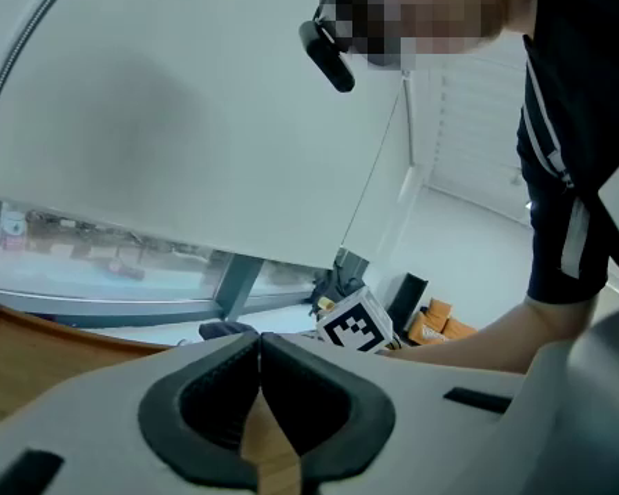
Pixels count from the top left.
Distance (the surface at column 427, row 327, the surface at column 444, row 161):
2.69 m
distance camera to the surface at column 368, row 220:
2.07 m
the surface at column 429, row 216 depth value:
3.71 m
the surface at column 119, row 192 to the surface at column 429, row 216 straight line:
4.30 m
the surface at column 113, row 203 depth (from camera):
0.30 m
